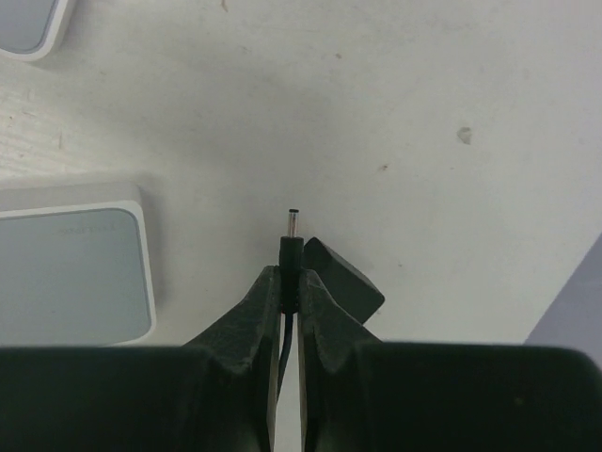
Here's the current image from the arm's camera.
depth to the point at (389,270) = 254 mm
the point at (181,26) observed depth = 157 mm
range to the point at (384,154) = 216 mm
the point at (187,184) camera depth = 184 mm
